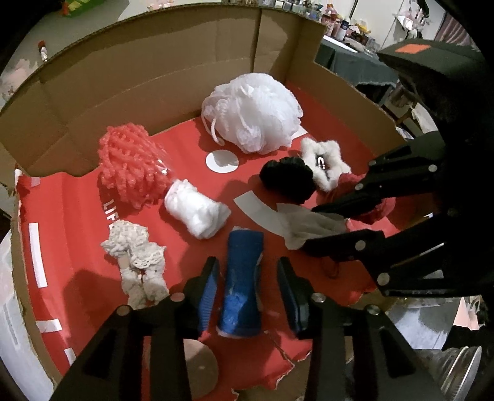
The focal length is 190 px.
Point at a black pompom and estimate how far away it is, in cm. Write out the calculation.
Pixel: (289, 176)
Opposite edges: (265, 164), (315, 189)
Size in the image = √((315 - 265)² + (189 - 164)²) = 56 px
Physical size ≈ 4.7 cm
Distance from the camera = focal length · physical size / size in the image = 190 · 4.7 / 56 = 15.9 cm
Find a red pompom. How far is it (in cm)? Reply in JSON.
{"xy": [134, 164], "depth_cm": 11.0}
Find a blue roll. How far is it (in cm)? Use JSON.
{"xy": [240, 316], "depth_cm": 10.6}
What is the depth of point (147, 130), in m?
0.172
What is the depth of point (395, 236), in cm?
8.1
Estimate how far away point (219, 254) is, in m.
0.139
